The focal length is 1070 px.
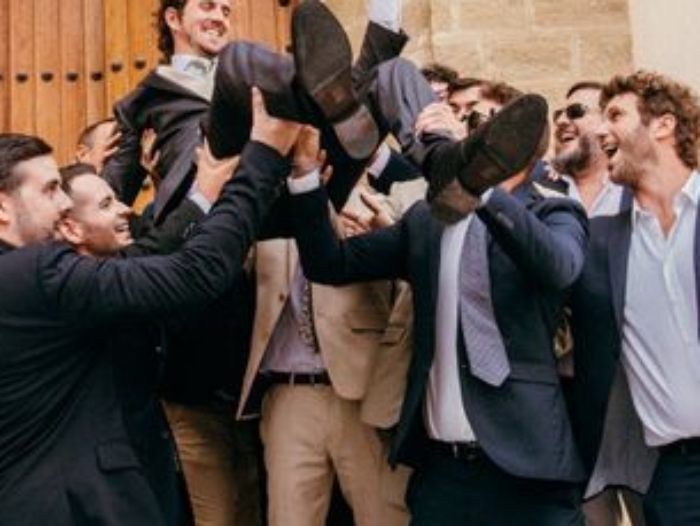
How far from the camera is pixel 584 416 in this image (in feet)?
9.59

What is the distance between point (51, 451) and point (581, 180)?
89.6 inches

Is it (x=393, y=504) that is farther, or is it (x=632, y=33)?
(x=632, y=33)

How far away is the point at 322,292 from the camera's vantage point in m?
3.09

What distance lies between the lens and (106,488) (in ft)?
6.64

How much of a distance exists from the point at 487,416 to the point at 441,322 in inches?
10.8

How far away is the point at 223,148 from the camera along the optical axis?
2319 mm

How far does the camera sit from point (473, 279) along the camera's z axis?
2.74m

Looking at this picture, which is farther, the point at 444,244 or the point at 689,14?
the point at 689,14

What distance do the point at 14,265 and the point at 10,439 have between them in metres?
0.34

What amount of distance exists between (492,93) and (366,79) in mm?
983

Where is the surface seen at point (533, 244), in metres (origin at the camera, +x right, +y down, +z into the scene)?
(0.43, -0.05, 2.61)

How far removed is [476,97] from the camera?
351 centimetres

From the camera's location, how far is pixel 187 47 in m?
3.38

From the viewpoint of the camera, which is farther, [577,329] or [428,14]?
[428,14]

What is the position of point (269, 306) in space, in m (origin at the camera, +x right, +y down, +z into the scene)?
(-0.24, 0.13, 3.14)

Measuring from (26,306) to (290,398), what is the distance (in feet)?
3.97

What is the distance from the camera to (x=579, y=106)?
12.8 ft

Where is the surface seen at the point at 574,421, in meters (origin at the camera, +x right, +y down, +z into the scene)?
(0.58, 0.41, 2.95)

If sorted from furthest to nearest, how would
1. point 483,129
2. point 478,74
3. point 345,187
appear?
point 478,74
point 345,187
point 483,129

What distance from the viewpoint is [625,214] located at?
2983 mm

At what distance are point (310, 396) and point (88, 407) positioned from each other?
1.07 meters

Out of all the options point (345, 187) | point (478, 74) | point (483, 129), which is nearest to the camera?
point (483, 129)
